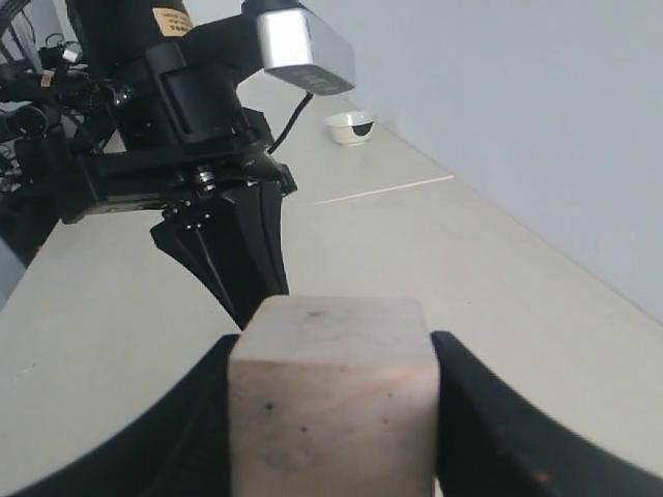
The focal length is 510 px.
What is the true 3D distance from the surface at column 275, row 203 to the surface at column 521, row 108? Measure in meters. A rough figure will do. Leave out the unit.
0.51

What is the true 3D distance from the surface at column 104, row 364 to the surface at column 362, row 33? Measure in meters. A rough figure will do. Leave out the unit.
1.03

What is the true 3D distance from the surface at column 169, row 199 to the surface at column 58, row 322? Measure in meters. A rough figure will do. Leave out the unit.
0.49

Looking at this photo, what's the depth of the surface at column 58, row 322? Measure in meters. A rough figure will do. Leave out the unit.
0.63

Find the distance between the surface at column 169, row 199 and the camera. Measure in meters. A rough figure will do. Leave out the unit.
0.24

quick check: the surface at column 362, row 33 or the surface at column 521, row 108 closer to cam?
surface at column 521, row 108

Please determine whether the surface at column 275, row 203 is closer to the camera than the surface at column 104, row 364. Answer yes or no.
yes

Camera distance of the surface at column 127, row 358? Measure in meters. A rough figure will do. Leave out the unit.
0.55

